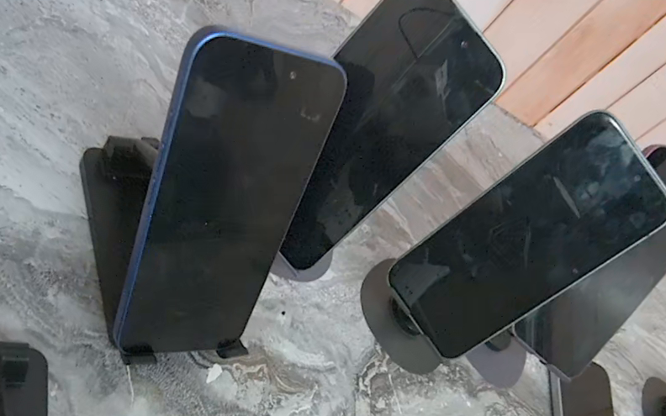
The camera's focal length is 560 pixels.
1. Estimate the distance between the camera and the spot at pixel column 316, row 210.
~33.1 cm
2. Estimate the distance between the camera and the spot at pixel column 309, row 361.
~35.0 cm
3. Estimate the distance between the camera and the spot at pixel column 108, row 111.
~35.5 cm
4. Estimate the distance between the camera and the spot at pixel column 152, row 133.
~36.8 cm
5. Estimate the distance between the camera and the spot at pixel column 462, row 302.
~36.0 cm
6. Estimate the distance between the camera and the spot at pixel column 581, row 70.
~68.4 cm
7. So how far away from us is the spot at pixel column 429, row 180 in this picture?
~53.0 cm
